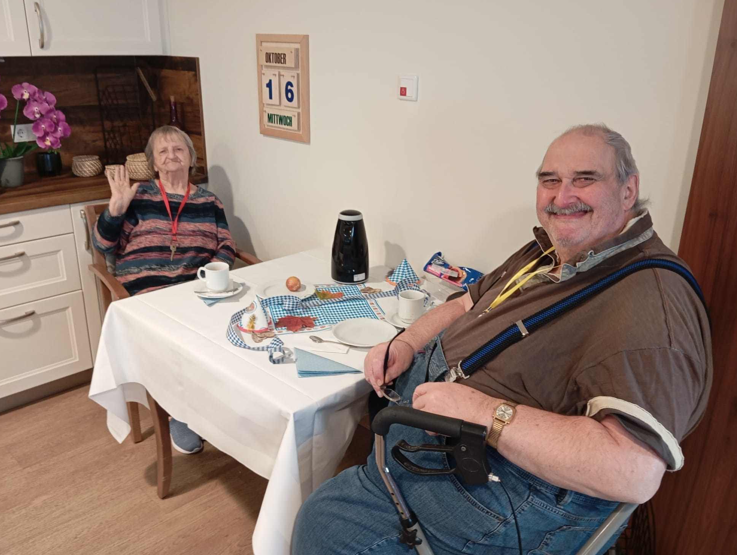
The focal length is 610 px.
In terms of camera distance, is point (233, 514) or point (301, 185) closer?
point (233, 514)

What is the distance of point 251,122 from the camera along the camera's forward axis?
8.70 feet

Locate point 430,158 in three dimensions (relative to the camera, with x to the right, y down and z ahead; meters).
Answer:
(0.21, -0.40, 2.03)

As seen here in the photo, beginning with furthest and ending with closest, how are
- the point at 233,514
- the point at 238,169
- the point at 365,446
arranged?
the point at 238,169 → the point at 365,446 → the point at 233,514

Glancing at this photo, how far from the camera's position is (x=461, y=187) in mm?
1969

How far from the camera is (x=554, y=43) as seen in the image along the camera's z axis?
64.5 inches

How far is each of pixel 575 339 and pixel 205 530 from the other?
1.39 metres

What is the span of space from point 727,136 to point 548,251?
0.46m

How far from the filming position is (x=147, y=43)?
111 inches

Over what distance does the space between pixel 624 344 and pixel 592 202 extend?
33cm

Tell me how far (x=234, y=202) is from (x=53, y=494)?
1.43m

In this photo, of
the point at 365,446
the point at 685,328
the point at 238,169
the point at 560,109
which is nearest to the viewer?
the point at 685,328

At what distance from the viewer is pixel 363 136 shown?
2.22 metres

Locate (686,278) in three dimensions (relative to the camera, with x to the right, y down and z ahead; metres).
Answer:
(0.60, 0.00, 1.15)

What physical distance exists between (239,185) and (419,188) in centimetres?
108

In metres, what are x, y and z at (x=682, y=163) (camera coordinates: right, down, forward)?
(0.76, -0.28, 1.47)

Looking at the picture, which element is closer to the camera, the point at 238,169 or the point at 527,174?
the point at 527,174

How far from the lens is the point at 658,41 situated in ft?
4.75

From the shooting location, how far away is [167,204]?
241 cm

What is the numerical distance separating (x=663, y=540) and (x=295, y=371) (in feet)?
3.72

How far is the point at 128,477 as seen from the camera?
219cm

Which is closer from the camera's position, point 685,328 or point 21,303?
point 685,328

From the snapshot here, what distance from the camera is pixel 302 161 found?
2.49 metres
